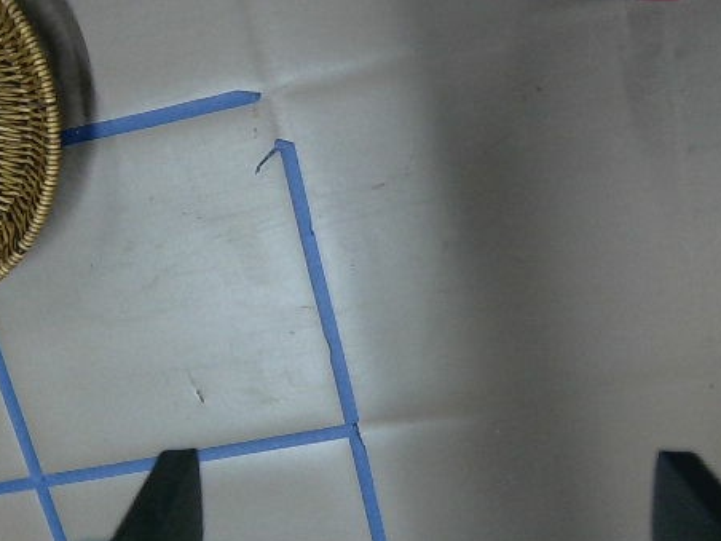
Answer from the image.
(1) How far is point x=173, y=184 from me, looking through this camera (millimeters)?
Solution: Roughly 477 millimeters
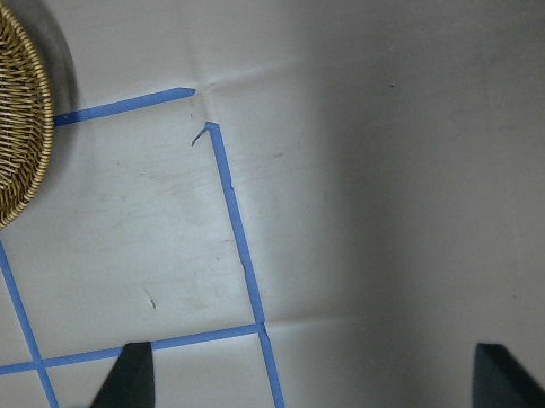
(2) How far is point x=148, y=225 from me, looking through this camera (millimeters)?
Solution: Roughly 493 millimeters
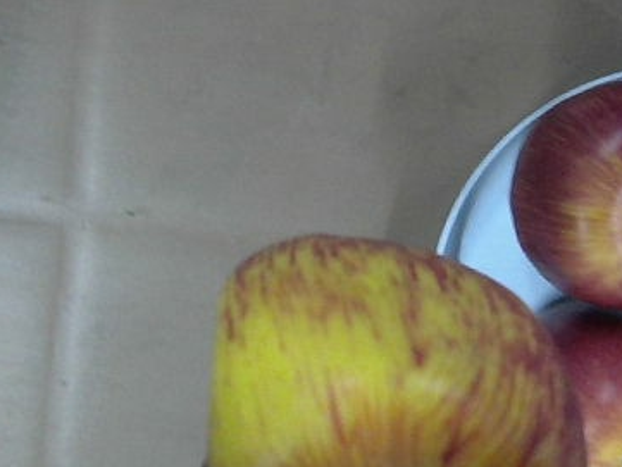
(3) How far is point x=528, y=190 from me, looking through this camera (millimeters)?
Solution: Roughly 274 millimeters
